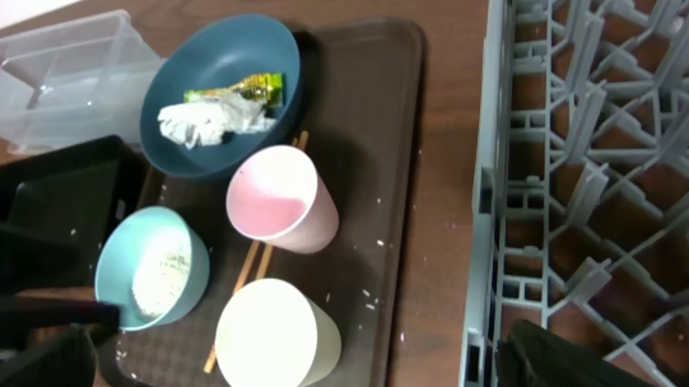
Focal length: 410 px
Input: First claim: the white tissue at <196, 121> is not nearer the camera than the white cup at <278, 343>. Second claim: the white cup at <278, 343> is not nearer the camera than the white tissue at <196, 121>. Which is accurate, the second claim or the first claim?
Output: The first claim
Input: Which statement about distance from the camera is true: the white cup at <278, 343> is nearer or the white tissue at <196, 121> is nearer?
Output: The white cup is nearer
